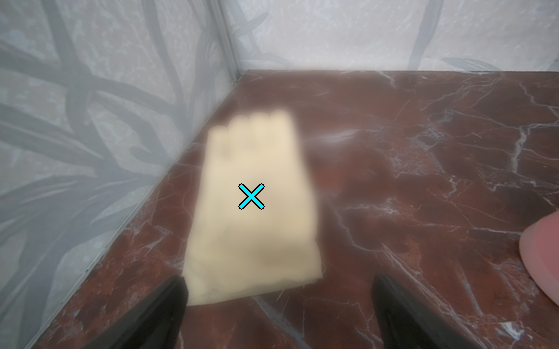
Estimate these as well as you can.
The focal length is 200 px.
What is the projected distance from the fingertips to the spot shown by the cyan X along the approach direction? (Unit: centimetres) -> 13.2 centimeters
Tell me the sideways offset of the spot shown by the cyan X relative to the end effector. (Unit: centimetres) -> left 3.1 centimeters
